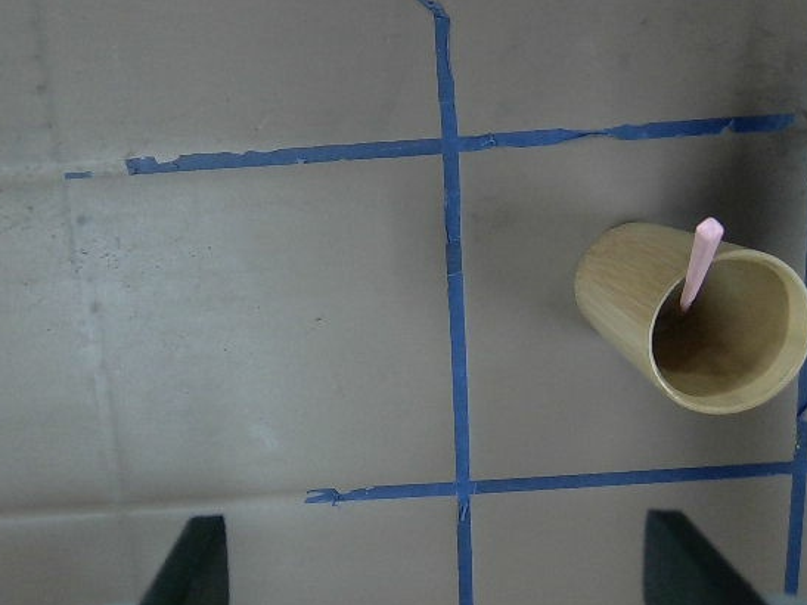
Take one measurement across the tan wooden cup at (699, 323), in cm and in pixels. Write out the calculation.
True size ≈ 13.8 cm
Endpoints: (576, 290), (806, 352)
Size in the image = √((806 − 576)² + (352 − 290)²) = 238 px
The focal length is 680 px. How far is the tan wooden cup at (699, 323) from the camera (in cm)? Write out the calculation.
Depth = focal length × true size ÷ size in the image = 680 × 13.8 ÷ 238 = 39.4 cm
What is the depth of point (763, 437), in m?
0.477
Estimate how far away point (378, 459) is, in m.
0.481
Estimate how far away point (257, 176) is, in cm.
44.1
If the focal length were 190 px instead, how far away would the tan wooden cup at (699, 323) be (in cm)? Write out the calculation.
Depth = focal length × true size ÷ size in the image = 190 × 13.8 ÷ 238 = 11.0 cm
